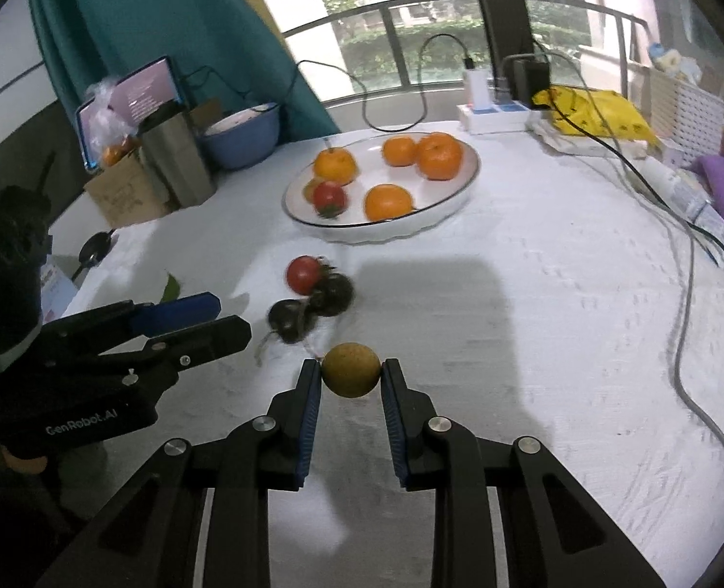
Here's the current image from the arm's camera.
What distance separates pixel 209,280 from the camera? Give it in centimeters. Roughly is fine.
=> around 25 centimeters
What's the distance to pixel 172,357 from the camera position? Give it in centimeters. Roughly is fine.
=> around 11 centimeters
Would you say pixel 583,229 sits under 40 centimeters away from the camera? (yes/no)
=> yes
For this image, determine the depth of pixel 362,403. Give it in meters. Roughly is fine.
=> around 0.14 meters
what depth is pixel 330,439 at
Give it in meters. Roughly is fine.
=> around 0.13 meters
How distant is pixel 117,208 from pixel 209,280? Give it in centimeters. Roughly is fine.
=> around 41 centimeters
